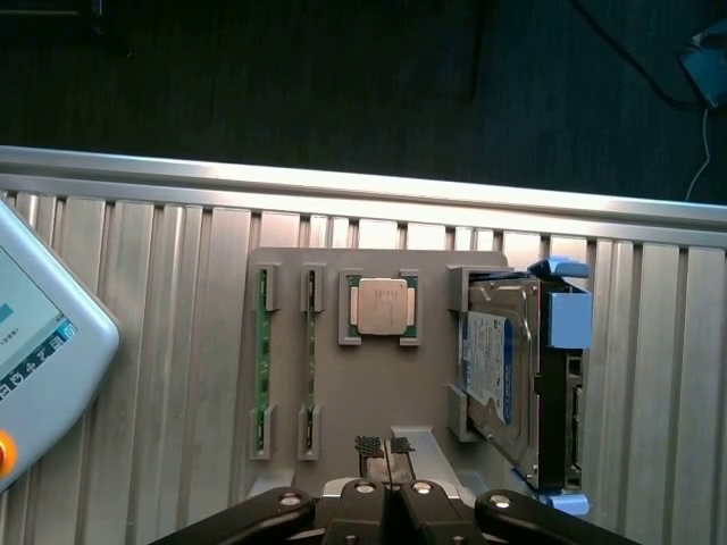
Please give distance of the spot at pixel [99, 318] from the spot at pixel [461, 324]. Give it in millimeters. Just the number.
Answer:
269
Depth to the spot at pixel [461, 324], please. Give it in millimeters. Just the number.
Answer:
346
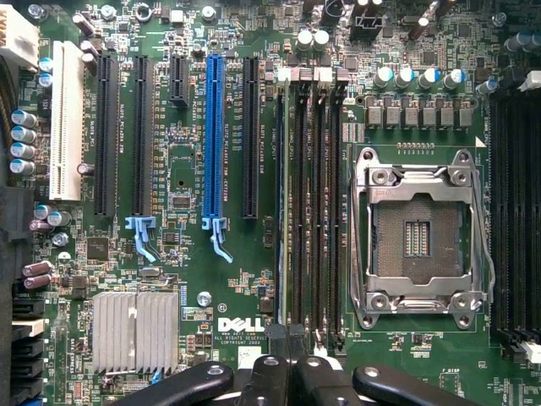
Please give distance of the spot at pixel [365, 377] from the spot at pixel [159, 370]. Give it in millimeters. Just the number.
Answer:
138
Depth to the spot at pixel [484, 134], please. Give it in millimeters. Just the number.
Answer:
194
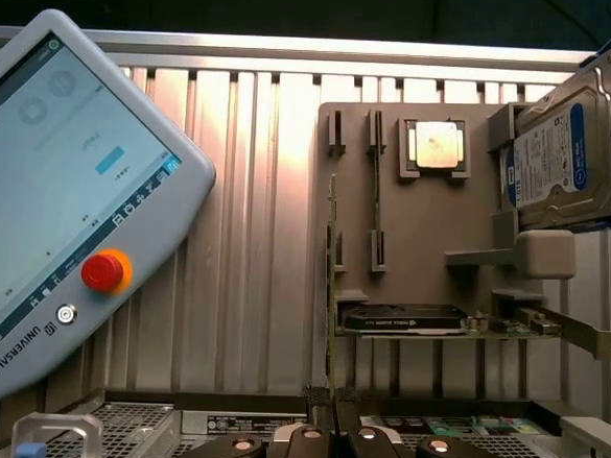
Please give distance of the spot at pixel [234, 213] from the spot at pixel [298, 106]. Give it in millimeters. Just the number.
Answer:
119
Depth to the spot at pixel [234, 213], please. Give it in millimeters. Just the number.
Answer:
386
